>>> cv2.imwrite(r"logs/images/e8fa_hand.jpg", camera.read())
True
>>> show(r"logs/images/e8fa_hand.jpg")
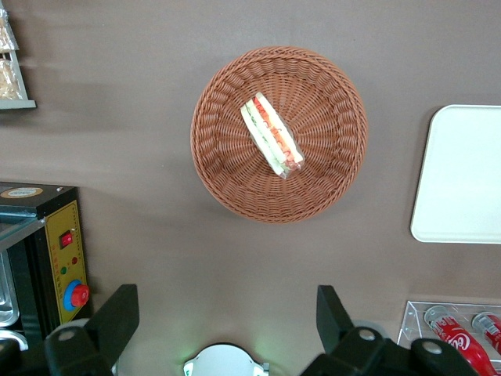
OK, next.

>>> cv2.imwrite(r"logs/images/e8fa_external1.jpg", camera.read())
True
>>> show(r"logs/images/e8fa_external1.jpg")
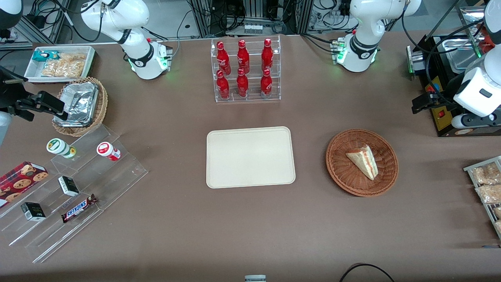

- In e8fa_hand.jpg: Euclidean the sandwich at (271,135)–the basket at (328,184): 0.15 meters
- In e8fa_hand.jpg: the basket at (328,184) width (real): 0.29 meters
